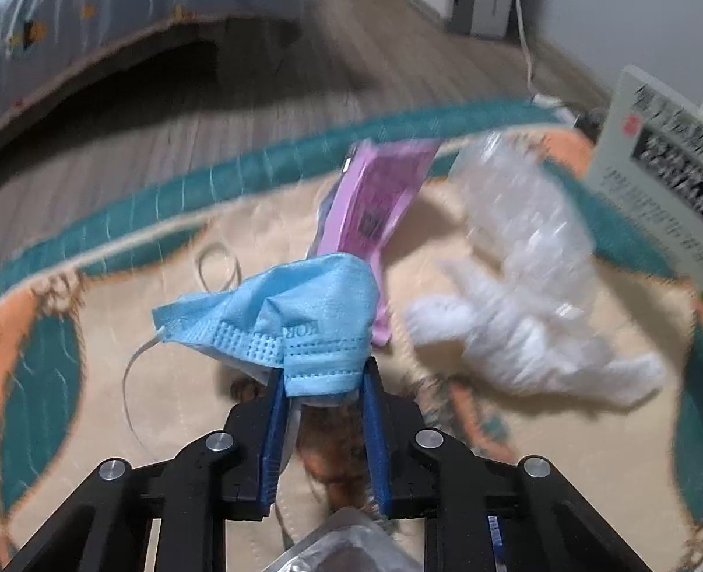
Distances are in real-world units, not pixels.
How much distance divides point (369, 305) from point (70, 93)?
0.968 m

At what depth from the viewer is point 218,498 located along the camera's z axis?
6.1 centimetres

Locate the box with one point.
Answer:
(676, 191)

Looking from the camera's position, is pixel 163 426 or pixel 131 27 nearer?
pixel 163 426

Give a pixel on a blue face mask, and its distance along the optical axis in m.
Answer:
[268,307], 0.116 m

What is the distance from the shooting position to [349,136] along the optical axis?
0.219m

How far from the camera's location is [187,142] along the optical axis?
0.612 meters

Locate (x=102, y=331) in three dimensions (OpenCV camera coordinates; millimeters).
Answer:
(-141, 26, 167)

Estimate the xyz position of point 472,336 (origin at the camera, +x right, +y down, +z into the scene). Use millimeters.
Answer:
(50, 21, 141)

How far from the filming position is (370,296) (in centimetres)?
12.0

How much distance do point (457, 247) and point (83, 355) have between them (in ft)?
0.734

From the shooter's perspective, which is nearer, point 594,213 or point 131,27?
point 594,213

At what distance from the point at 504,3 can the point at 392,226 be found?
3.743 ft

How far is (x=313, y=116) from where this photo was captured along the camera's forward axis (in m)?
0.638

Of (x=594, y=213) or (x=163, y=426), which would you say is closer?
(x=163, y=426)

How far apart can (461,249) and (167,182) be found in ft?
0.625

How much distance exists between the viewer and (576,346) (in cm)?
13.6

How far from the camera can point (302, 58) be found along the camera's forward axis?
0.777 metres

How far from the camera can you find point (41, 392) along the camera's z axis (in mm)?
147
